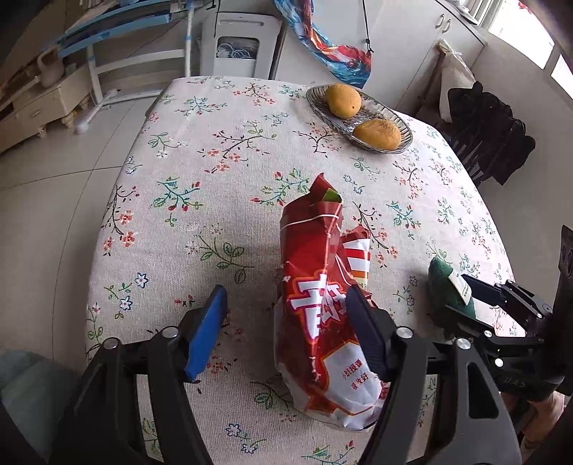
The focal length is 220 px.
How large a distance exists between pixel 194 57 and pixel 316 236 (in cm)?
119.0

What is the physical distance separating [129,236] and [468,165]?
1344mm

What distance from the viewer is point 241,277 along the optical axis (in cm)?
13.0

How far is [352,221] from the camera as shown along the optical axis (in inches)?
6.76

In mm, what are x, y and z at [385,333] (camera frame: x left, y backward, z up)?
(-38, -72, -39)

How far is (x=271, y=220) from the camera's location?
0.507 feet

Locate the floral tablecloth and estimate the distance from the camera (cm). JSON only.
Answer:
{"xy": [201, 200], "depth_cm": 14.8}

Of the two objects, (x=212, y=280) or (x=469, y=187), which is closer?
(x=212, y=280)

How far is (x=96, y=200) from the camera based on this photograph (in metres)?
0.557

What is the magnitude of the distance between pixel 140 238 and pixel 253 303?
8.5cm

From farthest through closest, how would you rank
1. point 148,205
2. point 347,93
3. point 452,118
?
point 452,118
point 347,93
point 148,205

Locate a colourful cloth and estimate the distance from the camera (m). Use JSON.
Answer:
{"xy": [330, 57], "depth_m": 0.789}

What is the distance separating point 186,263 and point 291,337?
78 mm

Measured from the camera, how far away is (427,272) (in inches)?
6.51

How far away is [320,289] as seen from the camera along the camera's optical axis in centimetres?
9.3

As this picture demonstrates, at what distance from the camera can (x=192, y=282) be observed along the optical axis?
0.121 metres

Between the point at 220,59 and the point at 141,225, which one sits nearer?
the point at 141,225

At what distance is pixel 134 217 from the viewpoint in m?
0.129

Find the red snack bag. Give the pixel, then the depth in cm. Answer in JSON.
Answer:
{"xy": [319, 322], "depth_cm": 8.8}

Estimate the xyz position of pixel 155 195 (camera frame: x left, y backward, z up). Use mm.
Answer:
(95, -141, 27)
